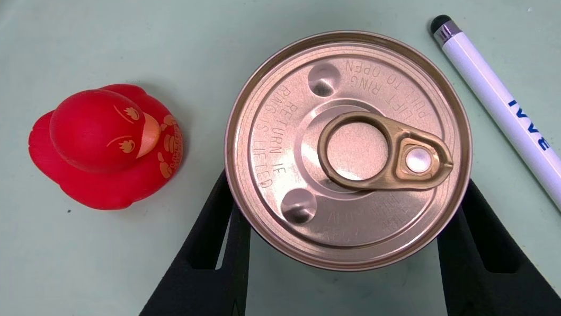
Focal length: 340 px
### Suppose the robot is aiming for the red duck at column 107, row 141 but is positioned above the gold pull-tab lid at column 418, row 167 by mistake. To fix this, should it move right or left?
left

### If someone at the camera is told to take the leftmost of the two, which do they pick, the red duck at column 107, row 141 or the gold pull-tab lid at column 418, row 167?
the red duck

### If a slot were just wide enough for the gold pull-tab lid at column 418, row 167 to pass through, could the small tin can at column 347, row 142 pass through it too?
no

